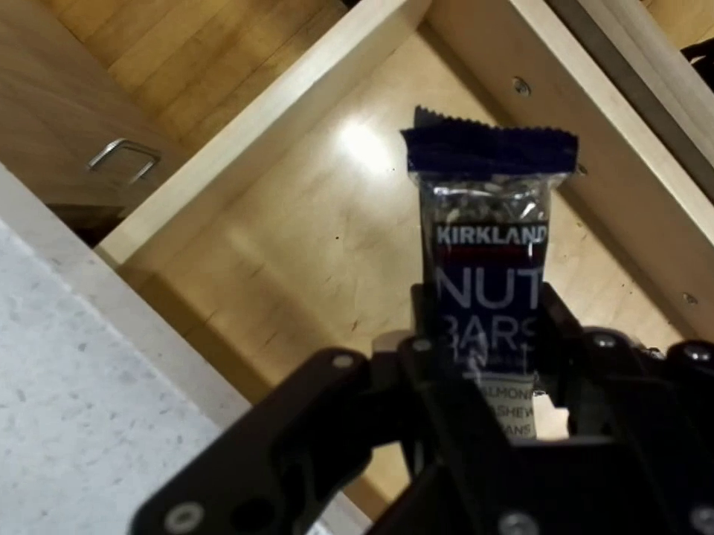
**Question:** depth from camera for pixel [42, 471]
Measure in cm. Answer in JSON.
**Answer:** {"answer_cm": 17.4}

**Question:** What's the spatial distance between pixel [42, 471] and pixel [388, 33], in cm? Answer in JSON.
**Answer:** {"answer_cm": 22.5}

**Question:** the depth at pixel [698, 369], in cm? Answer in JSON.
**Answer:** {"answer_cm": 11.2}

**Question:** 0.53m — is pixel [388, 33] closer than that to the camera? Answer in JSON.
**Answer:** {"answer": true}

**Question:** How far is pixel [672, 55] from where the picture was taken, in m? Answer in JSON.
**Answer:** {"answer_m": 0.217}

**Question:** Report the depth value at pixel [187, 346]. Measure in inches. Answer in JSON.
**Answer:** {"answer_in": 8.2}

